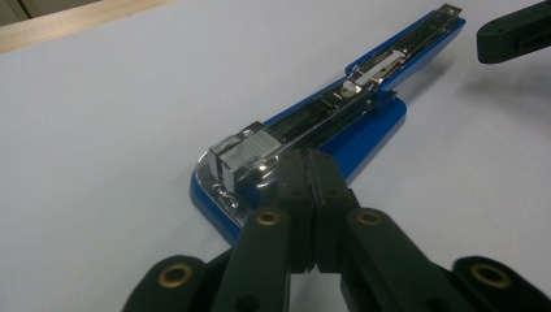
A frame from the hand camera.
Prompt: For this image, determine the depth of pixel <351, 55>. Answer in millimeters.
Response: approx. 227 millimeters

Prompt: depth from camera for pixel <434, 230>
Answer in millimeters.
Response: approx. 132 millimeters

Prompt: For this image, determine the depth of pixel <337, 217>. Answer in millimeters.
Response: approx. 72 millimeters

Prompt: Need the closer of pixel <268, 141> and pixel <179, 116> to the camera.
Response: pixel <268, 141>

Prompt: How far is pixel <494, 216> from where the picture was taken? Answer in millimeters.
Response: approx. 138 millimeters

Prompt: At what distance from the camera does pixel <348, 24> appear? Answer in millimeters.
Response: approx. 262 millimeters

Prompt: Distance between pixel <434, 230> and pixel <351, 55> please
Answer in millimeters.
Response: approx. 151 millimeters

